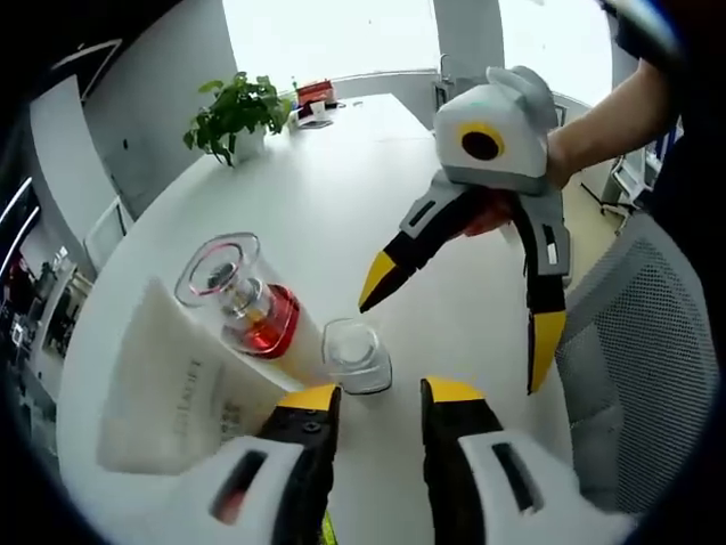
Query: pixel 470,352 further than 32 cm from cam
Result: no
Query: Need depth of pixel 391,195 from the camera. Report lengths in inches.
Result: 15.5 in
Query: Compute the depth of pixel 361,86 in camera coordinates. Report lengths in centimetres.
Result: 166.1 cm
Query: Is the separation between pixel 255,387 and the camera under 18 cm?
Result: yes
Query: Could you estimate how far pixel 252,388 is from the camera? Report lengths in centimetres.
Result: 8.3 cm
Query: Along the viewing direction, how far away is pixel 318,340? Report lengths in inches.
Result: 5.5 in
